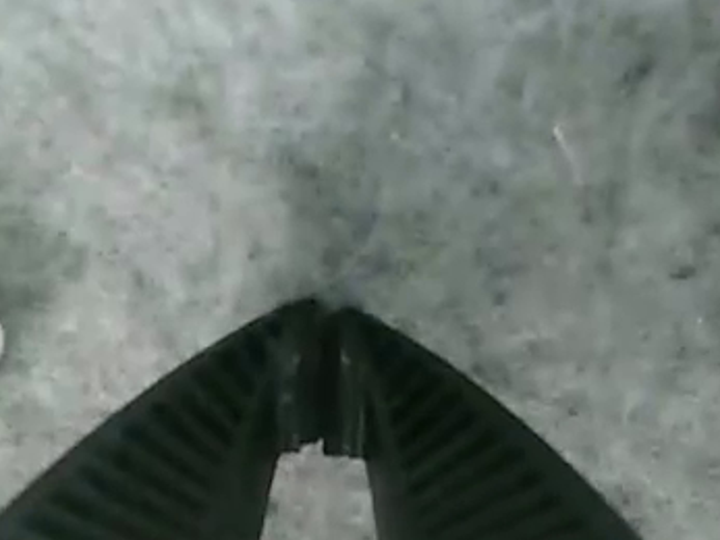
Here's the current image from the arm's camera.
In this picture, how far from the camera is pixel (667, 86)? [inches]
Approximately 4.0in.

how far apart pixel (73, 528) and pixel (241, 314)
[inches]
approx 1.3in

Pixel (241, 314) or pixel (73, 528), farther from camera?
It would be pixel (241, 314).

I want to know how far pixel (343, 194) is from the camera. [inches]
That's 4.3in.

